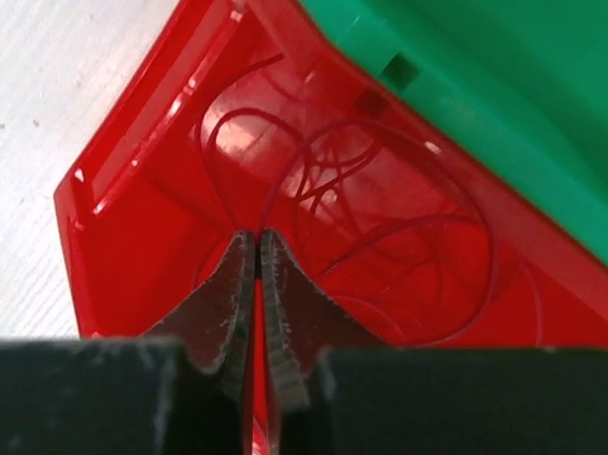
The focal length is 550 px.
Q: What sign is the green bin seen at x=549, y=19's horizontal offset from centre if leftward counts as positive, negative or positive?
A: negative
Q: Would the part of the red bin seen at x=143, y=183 be in the half of this photo touching the neighbouring image if the neighbour went on the right?
A: no
